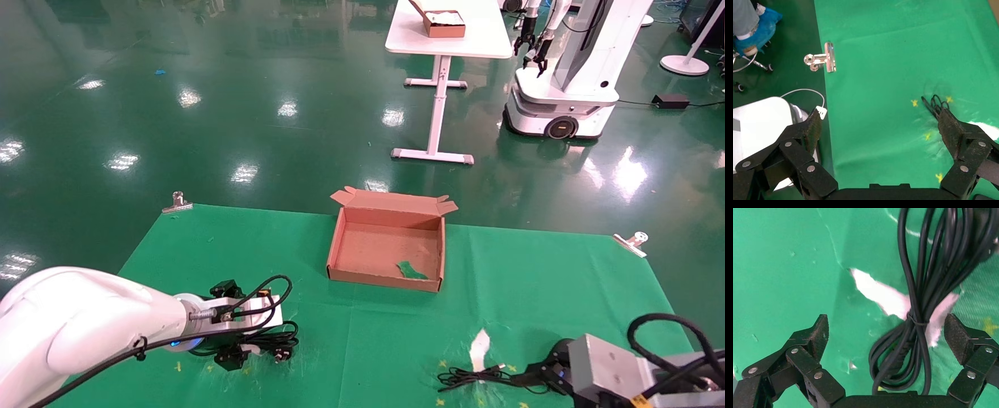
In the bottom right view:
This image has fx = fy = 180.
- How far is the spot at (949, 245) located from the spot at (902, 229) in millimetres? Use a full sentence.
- The actual distance between the spot at (949, 245) and the spot at (902, 229) is close to 39mm.
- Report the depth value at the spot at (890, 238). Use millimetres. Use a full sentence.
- The estimated depth of the spot at (890, 238) from the camera is 163mm.
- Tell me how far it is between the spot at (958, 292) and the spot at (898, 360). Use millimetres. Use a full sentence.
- The estimated distance from the spot at (898, 360) to the spot at (958, 292) is 85mm.
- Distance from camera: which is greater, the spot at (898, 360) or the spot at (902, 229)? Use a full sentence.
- Comparing the spot at (898, 360) with the spot at (902, 229), the object at greater depth is the spot at (898, 360).
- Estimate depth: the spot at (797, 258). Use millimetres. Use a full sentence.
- Looking through the camera, the spot at (797, 258) is about 217mm away.
